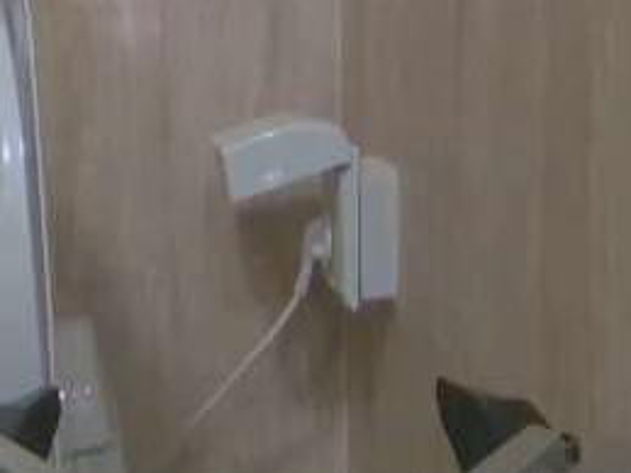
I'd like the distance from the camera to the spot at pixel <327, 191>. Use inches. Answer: 28.3 in
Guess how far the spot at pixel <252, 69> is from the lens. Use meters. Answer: 0.731 m
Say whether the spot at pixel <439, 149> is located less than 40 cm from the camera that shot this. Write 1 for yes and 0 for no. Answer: 0
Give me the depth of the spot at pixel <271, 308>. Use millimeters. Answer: 744 mm
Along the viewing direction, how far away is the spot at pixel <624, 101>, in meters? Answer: 0.418 m
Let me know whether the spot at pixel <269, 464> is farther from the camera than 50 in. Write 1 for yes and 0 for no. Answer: 0
